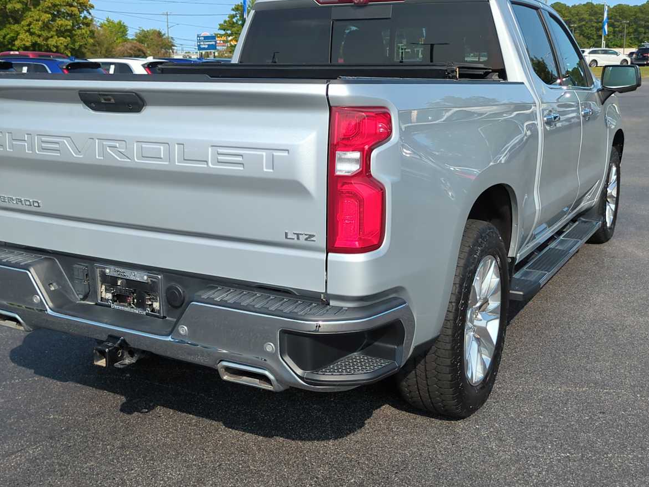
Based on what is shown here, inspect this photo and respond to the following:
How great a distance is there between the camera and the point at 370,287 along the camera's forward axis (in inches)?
107

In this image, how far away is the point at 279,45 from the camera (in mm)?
5103

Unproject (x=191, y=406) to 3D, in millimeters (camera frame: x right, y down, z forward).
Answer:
(-651, 799, 3821)

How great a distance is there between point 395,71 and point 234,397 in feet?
6.20

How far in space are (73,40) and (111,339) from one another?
55.9 metres

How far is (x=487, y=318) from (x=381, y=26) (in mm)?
1978

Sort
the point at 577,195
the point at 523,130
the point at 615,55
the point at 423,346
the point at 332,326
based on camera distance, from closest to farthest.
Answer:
1. the point at 332,326
2. the point at 423,346
3. the point at 523,130
4. the point at 577,195
5. the point at 615,55

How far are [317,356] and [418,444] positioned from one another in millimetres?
960

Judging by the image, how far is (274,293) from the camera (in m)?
2.85

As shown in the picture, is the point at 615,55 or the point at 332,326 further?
the point at 615,55

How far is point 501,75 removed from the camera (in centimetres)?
441

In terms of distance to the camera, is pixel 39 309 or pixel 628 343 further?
pixel 628 343

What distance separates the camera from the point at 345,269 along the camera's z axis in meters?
2.68

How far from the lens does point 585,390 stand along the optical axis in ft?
13.3

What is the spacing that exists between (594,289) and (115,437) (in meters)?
3.77

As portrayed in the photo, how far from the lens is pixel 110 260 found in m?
3.21

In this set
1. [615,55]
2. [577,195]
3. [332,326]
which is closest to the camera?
[332,326]

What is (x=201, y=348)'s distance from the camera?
2.90 metres

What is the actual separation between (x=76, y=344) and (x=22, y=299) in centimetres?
135

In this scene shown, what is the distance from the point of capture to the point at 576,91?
5327mm

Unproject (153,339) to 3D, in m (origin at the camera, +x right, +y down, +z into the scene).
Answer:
(-0.67, 0.38, 3.04)

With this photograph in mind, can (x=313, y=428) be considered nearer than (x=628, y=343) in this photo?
Yes

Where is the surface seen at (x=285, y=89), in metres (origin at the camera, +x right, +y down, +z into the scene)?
(-0.13, -0.52, 2.61)
